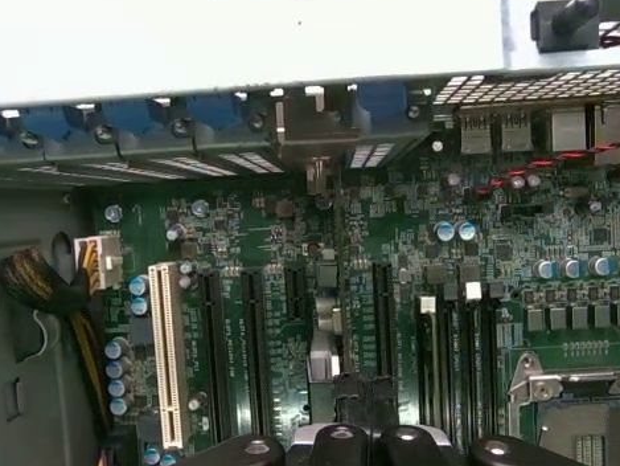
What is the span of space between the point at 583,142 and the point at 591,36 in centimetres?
13.3

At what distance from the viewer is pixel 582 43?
0.09m

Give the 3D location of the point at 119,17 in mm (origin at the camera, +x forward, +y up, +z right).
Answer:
(97, 39, -35)

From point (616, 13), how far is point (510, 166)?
151mm

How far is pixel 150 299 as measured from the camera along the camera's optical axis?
0.820 feet

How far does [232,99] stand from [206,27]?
30 millimetres

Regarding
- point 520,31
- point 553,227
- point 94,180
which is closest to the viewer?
point 520,31

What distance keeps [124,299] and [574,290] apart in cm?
21.5

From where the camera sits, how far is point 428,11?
94mm

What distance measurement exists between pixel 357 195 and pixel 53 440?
0.558ft

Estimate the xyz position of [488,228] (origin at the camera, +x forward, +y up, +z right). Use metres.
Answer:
(0.242, 0.002, 0.084)

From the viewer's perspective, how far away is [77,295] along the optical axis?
0.20m

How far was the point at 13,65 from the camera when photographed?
0.325 ft

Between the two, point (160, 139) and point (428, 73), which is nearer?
point (428, 73)

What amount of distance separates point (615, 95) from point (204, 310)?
0.20m

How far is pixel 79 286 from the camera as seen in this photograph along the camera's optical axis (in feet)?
0.68

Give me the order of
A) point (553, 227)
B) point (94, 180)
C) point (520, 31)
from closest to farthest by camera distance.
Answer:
point (520, 31) → point (94, 180) → point (553, 227)

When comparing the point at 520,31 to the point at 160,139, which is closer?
the point at 520,31

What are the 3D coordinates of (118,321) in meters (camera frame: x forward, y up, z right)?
(0.255, -0.043, -0.093)

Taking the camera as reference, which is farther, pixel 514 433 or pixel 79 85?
pixel 514 433

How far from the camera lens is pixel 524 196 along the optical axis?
24.0 cm

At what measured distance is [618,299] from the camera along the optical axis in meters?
0.24

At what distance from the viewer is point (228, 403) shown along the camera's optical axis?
252mm
